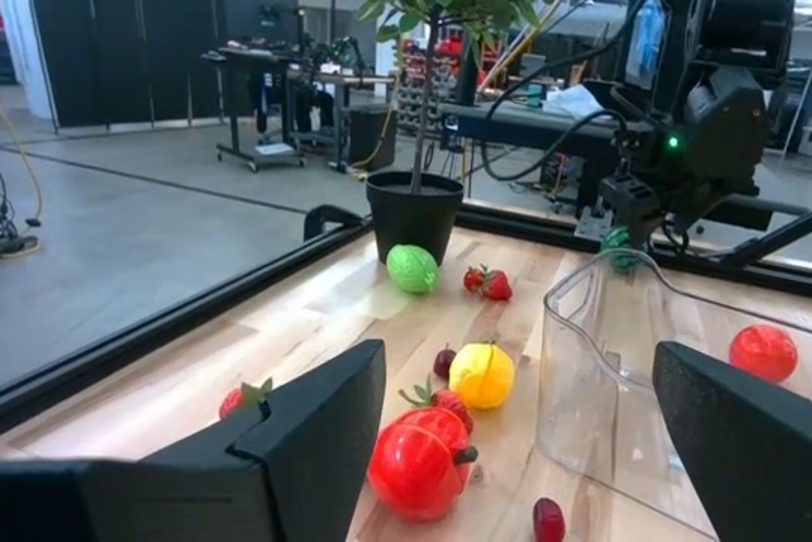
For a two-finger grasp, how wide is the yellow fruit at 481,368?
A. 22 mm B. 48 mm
B
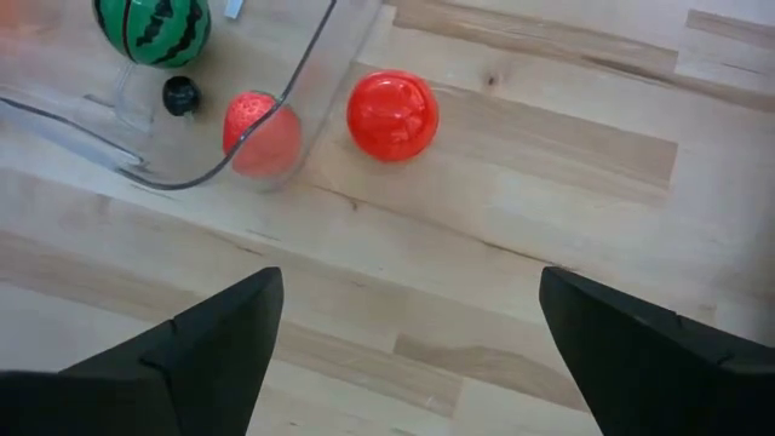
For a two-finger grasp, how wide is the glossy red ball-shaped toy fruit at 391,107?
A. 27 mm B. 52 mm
B
